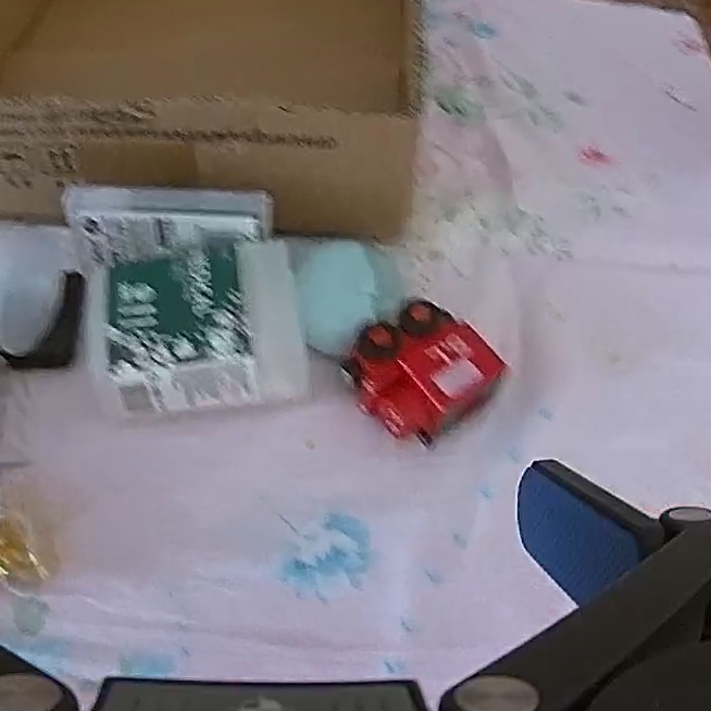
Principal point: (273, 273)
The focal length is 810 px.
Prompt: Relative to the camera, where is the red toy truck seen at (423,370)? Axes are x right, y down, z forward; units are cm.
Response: 6.4, 3.7, 31.0

